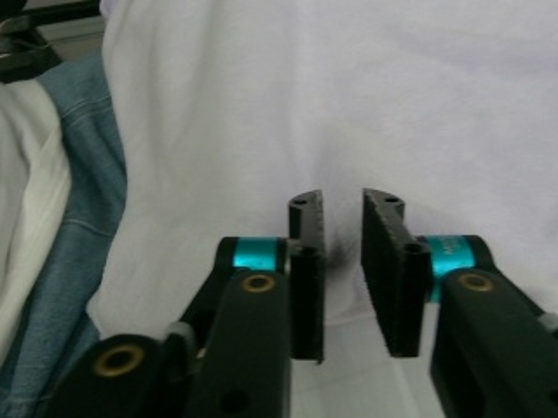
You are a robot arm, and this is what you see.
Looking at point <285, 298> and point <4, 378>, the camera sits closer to point <285, 298>.
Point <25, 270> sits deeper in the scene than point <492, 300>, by 185 mm.
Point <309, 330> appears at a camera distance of 84 mm.
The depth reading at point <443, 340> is 70 mm.
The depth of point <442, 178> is 175 mm.
